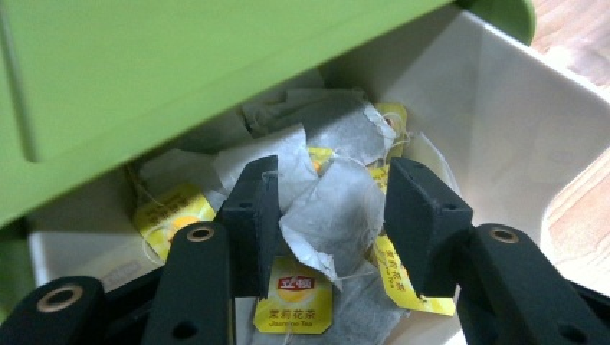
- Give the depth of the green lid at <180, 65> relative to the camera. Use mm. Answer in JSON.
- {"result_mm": 83}
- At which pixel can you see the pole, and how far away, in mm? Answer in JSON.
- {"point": null, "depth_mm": null}
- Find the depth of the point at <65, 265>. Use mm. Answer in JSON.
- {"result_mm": 73}
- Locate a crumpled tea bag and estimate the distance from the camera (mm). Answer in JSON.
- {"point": [327, 209], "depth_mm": 114}
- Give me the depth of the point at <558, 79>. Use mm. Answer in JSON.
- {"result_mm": 84}
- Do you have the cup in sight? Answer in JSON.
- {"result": false}
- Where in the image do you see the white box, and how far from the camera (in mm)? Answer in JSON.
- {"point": [502, 108], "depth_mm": 102}
